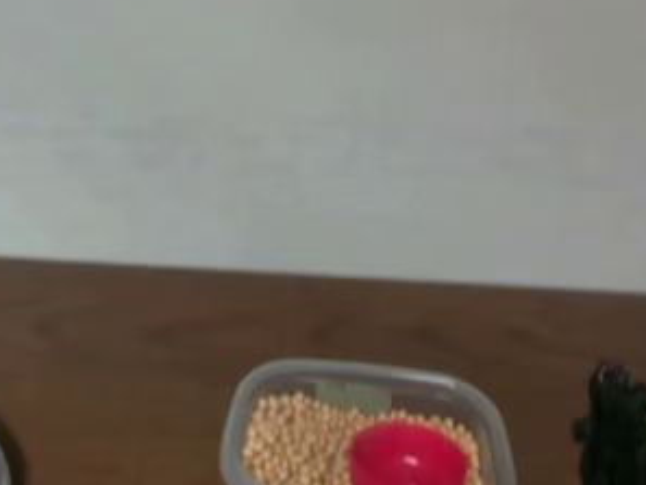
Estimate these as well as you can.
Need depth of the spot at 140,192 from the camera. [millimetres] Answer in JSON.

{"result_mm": 648}

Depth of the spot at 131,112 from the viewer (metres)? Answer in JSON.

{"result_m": 0.609}

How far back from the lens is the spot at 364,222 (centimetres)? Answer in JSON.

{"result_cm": 66.6}

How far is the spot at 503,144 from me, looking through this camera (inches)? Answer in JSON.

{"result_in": 24.8}

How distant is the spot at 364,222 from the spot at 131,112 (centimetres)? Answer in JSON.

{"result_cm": 23.5}

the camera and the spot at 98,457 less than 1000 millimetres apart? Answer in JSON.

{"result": true}

